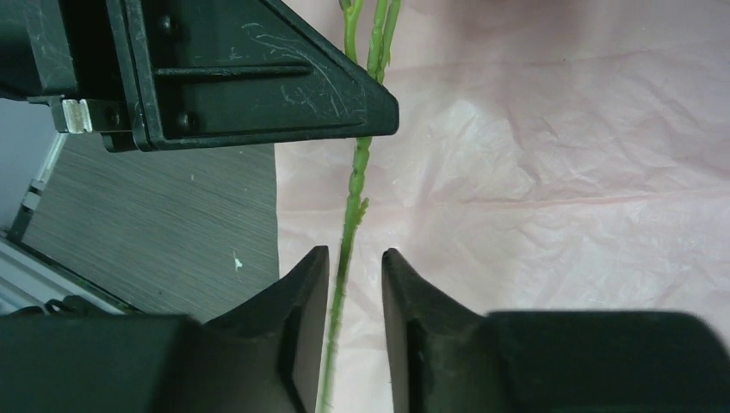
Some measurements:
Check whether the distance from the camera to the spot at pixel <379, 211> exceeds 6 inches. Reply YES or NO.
YES.
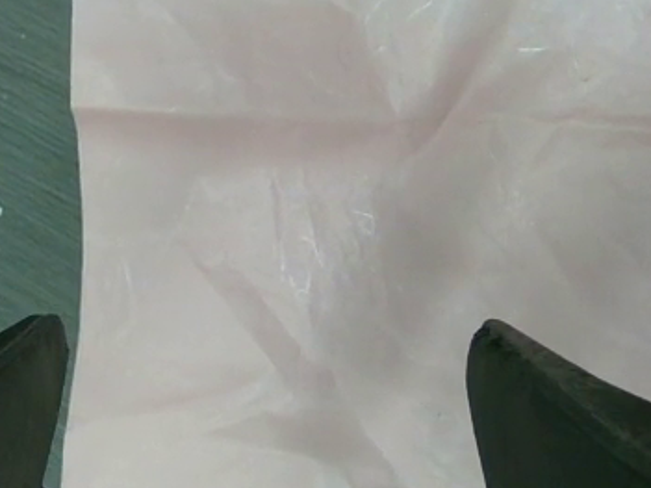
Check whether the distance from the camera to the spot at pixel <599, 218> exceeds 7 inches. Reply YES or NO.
YES.
